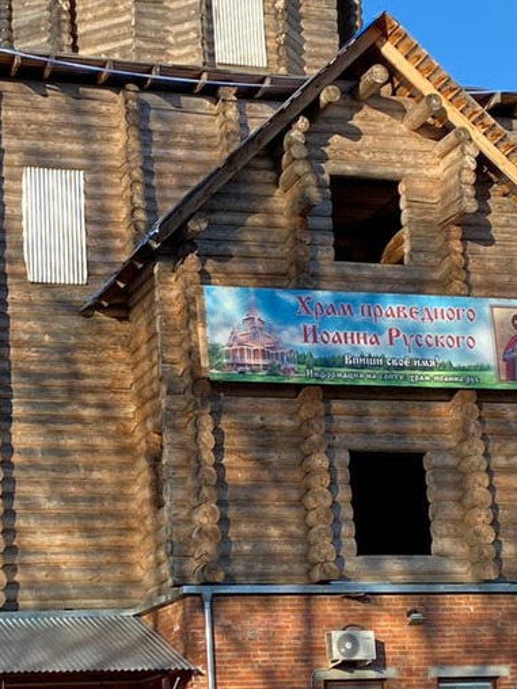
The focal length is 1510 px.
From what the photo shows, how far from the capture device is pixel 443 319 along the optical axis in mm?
21443

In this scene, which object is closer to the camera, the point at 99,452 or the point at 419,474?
the point at 99,452

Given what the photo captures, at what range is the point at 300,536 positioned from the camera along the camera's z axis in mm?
20233

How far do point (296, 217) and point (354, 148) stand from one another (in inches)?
70.9

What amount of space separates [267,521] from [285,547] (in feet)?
1.35

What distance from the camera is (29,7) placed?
26783 millimetres

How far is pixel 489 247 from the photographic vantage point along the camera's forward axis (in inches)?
890

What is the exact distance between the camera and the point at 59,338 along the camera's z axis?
73.4 feet

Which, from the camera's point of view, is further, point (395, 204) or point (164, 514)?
point (395, 204)

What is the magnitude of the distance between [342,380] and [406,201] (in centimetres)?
330

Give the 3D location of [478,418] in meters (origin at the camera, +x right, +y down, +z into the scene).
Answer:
(3.07, 1.04, 21.40)

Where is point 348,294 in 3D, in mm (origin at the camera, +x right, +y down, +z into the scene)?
(1226, -681, 20940)

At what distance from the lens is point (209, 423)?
65.8ft

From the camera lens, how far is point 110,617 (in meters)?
20.9

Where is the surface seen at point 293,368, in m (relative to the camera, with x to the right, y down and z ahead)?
(0.47, 0.32, 20.49)

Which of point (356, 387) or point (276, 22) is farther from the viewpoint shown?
point (276, 22)

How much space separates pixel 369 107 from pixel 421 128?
84cm

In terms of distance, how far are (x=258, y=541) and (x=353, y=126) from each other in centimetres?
650

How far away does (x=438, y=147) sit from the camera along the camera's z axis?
22.7 meters

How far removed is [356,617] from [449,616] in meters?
1.39

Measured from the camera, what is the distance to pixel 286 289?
2077cm
